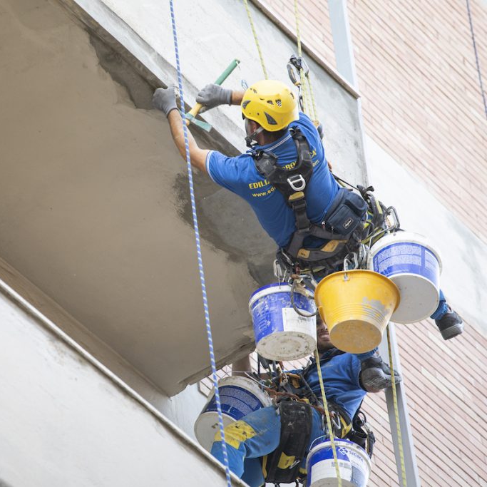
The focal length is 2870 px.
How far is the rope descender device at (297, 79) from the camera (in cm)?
1778.1
